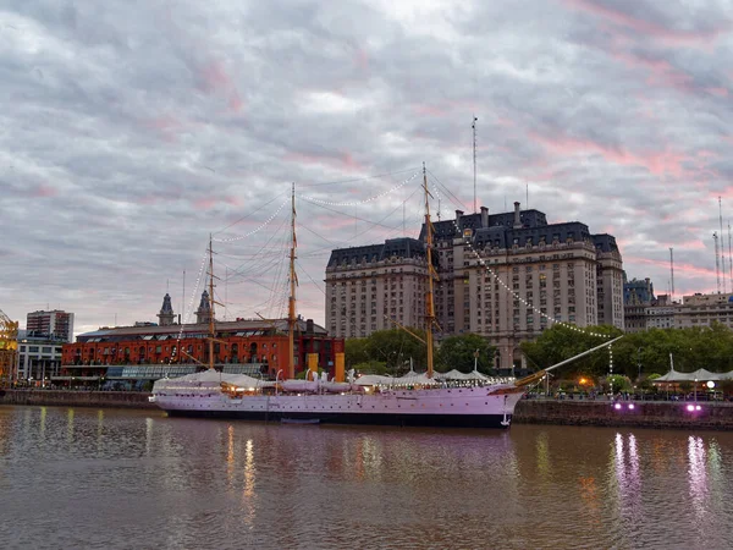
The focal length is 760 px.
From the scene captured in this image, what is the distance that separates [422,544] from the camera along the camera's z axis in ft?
105

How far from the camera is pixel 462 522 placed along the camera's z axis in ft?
118

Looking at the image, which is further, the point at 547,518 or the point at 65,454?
the point at 65,454

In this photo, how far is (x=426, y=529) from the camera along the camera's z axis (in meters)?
34.7

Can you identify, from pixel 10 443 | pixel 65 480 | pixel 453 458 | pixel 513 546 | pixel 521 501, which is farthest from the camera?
pixel 10 443

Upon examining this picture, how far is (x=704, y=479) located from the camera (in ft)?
160

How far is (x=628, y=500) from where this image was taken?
137 ft

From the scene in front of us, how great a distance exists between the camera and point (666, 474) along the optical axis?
50906 mm

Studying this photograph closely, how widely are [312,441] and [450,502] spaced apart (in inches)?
1351

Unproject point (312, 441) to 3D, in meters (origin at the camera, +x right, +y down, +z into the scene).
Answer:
(-5.22, 16.02, 73.44)

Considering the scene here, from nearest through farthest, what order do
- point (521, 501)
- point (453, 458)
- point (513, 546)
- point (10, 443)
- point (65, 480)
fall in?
1. point (513, 546)
2. point (521, 501)
3. point (65, 480)
4. point (453, 458)
5. point (10, 443)

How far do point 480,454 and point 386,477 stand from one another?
1511 cm

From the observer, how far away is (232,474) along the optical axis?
50.8 m

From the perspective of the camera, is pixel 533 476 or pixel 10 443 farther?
pixel 10 443

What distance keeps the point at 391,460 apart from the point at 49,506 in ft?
85.2

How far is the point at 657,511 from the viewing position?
128ft

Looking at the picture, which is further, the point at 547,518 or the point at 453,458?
the point at 453,458

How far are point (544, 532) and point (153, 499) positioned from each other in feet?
69.5

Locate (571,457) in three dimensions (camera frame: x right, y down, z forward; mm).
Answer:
(16005, 14285, 59781)

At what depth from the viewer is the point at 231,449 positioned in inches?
2643

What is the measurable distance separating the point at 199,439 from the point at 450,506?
142 ft

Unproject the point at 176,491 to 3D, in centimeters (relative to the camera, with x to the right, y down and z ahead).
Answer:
(-1097, 1252, 4412)

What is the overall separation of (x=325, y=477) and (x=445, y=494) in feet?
31.5
